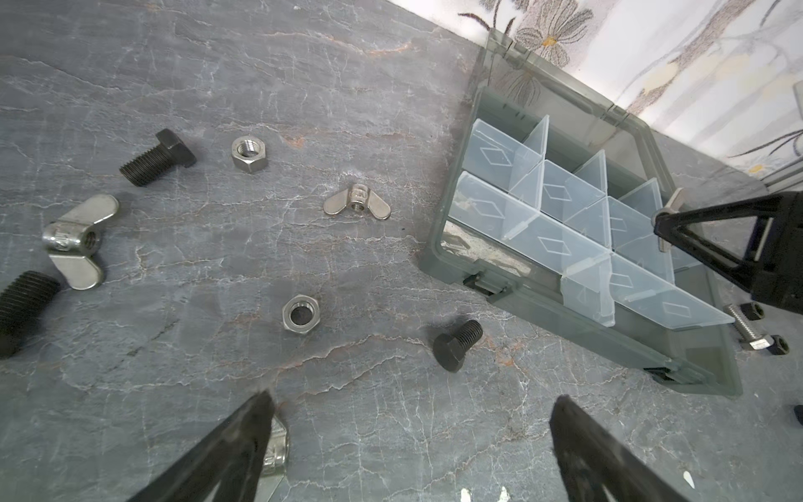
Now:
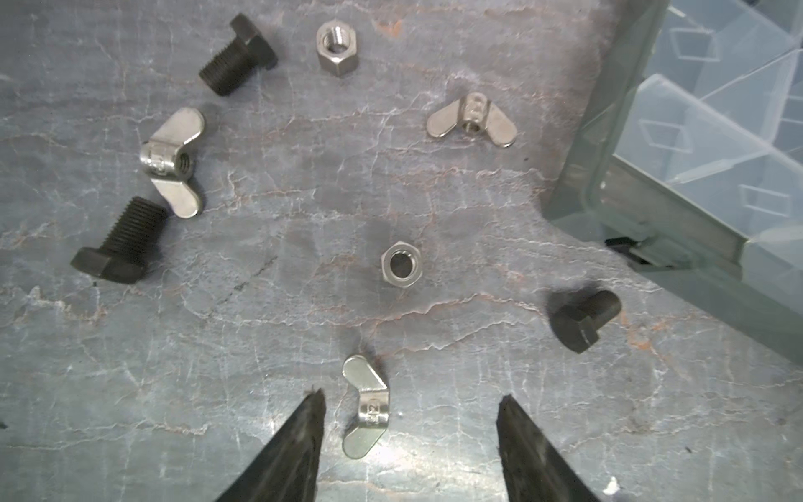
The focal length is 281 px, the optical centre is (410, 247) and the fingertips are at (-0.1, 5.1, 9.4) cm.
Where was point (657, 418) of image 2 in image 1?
[529, 423]
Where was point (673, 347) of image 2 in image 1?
[530, 361]
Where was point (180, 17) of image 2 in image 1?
[107, 128]
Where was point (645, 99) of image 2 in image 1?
[465, 185]
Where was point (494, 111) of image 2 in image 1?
[373, 195]
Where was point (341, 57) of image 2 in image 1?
[252, 160]
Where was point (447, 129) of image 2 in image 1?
[339, 208]
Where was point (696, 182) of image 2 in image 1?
[516, 237]
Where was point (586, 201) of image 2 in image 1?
[435, 250]
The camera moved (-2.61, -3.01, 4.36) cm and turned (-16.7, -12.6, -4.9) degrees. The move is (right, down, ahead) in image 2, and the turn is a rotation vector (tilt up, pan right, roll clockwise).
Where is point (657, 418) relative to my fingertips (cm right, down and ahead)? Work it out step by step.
Same point in image 1: (529, 423)
Lens distortion: small
Without the rotation = (529, 423) rotated by (16.7, 12.6, 4.9) degrees = (575, 348)
Parallax in x = 575 - 657 = -82 px
Pixels from centre = 575 - 410 = 165 px
Depth = (focal length × move right - pixels from centre × move ahead) / parallax = (281 × (-2.61) - 165 × 4.36) / (-82) = (-733.41 - 719.4) / (-82) = -1452.81 / (-82) = 17.7 cm
Right of the camera ≈ 15.6 cm
Down from the camera ≈ 10.1 cm
Offset = (right, down, depth) - fingertips = (15.6, 10.1, 17.7) - (-0.1, 5.1, 9.4) = (15.7, 5.0, 8.3) cm
Between the fingers? no
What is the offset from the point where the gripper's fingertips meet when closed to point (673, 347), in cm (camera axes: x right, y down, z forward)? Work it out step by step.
Same point in image 1: (530, 361)
Lens distortion: small
Without the rotation = (530, 361) rotated by (16.7, 12.6, 4.9) degrees = (591, 294)
Parallax in x = 591 - 673 = -82 px
Pixels from centre = 591 - 410 = 181 px
Depth = (focal length × move right - pixels from centre × move ahead) / parallax = (281 × (-2.61) - 181 × 4.36) / (-82) = (-733.41 - 789.16) / (-82) = -1522.57 / (-82) = 18.6 cm
Right of the camera ≈ 17.5 cm
Down from the camera ≈ 6.2 cm
Offset = (right, down, depth) - fingertips = (17.5, 6.2, 18.6) - (-0.1, 5.1, 9.4) = (17.6, 1.1, 9.2) cm
Between the fingers? no
